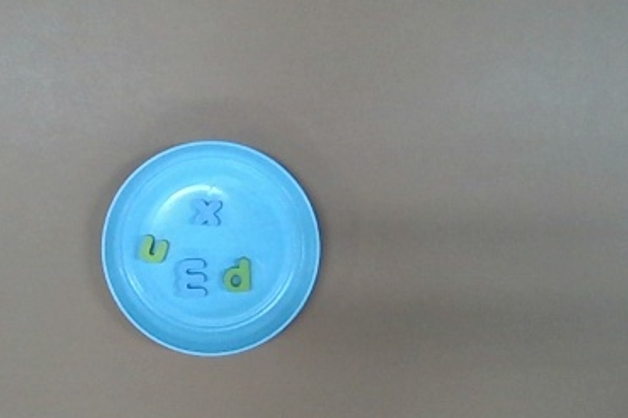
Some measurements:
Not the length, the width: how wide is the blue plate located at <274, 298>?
0.201 m
